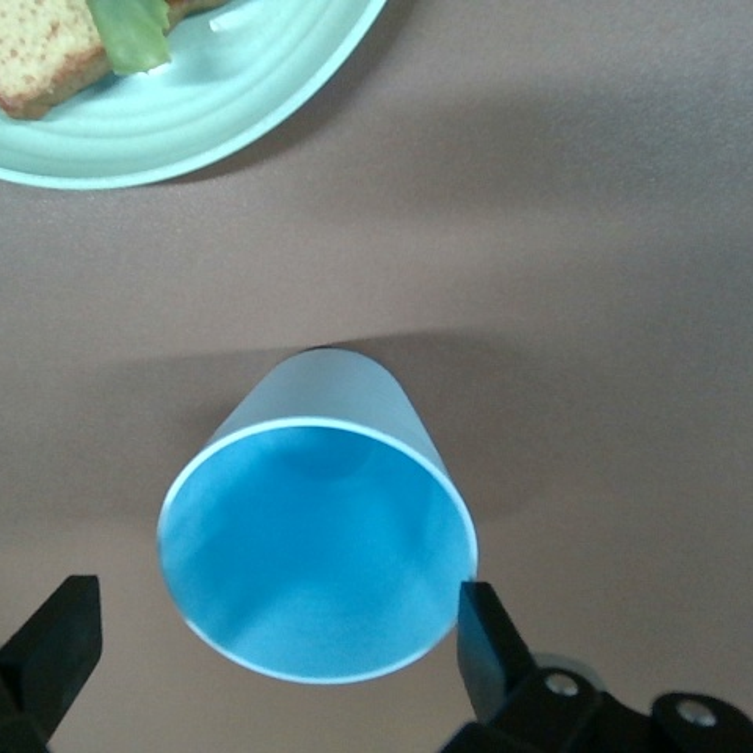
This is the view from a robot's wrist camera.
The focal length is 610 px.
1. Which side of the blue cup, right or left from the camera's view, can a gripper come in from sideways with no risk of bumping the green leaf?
right
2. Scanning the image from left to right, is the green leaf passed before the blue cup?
yes
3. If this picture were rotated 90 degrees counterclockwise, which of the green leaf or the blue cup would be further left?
the green leaf
